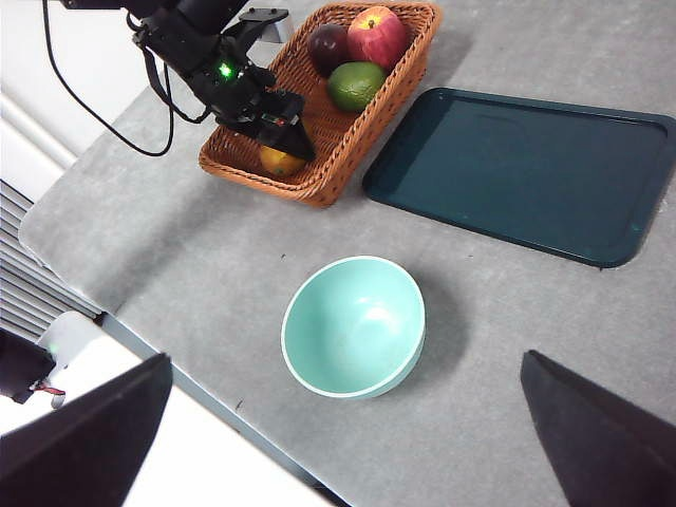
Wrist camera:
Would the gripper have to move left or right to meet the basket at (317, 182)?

Left.

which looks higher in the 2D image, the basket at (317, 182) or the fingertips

The basket at (317, 182).

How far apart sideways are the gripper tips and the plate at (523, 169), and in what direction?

Right by 16.7 cm.

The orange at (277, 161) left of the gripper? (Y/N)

Y.

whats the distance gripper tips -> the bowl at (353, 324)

About 31.2 cm.

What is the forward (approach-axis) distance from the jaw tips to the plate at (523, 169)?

About 34.6 cm.

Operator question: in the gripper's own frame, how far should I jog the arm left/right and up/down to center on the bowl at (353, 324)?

Right by 0.6 cm; down by 14.6 cm.

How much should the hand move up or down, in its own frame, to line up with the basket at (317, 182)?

Down by 3.2 cm.

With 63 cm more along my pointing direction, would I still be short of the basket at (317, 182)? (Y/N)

N.

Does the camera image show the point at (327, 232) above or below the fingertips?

Above.

